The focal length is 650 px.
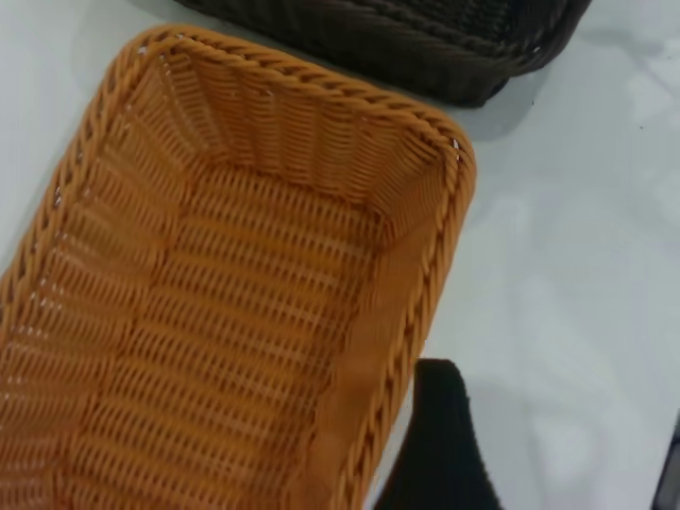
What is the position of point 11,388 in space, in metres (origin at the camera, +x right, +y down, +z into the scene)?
(-0.161, 0.060, 0.315)

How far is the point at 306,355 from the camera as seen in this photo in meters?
0.370

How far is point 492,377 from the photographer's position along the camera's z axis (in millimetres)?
374

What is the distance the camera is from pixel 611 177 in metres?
0.400

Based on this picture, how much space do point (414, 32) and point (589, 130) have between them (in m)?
0.139

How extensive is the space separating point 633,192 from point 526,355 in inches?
4.75

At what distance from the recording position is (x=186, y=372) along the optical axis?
1.217ft

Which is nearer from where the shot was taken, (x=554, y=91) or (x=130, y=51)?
(x=130, y=51)

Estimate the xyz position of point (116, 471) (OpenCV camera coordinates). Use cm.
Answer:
(-12.6, 11.4, 36.0)

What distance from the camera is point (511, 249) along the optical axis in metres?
0.391

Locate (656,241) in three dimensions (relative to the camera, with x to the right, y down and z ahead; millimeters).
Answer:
(184, -12, 390)

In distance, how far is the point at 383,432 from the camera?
10.63 inches

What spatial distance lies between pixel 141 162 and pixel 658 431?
1.053 feet

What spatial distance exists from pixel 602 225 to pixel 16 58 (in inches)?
15.22

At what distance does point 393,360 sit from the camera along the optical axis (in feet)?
0.909

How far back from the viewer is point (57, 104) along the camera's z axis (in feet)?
1.377

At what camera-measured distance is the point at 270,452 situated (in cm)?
36.2

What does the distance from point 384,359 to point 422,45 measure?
17.0 centimetres

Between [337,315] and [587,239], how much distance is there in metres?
0.156
